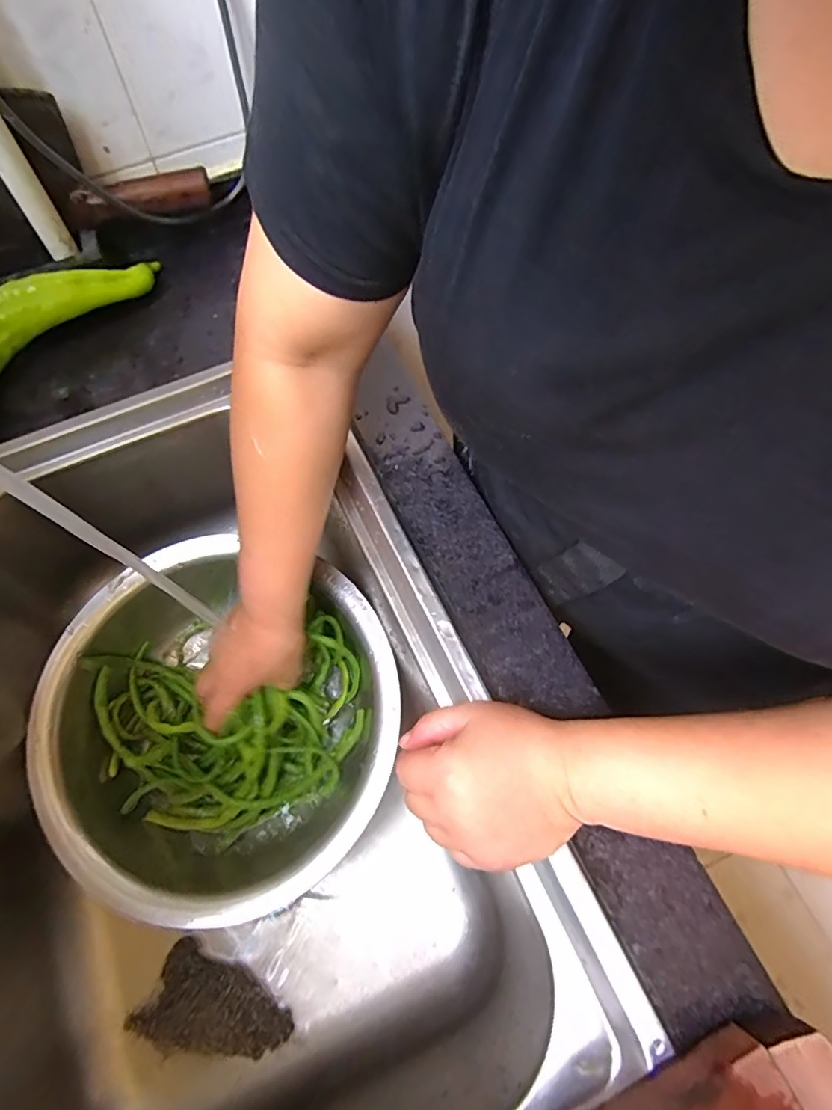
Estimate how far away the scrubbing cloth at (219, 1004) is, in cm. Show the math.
Opposite edges: (165, 959), (289, 1039)
Physical span: about 11.8 cm
Apparent span = sqrt((289 - 165)^2 + (1039 - 959)^2) = 148 px
Focal length: about 540 px
Depth = focal length * physical span / apparent span = 540 * 11.8 / 148 = 43.1 cm
